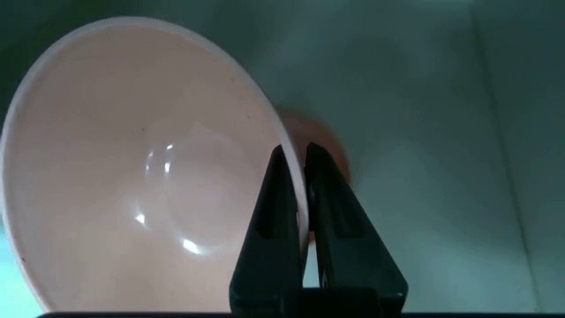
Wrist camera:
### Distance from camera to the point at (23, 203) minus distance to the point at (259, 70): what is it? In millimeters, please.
-239

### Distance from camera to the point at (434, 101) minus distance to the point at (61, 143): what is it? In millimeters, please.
165

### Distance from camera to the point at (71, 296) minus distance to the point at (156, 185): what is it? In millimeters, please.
-35

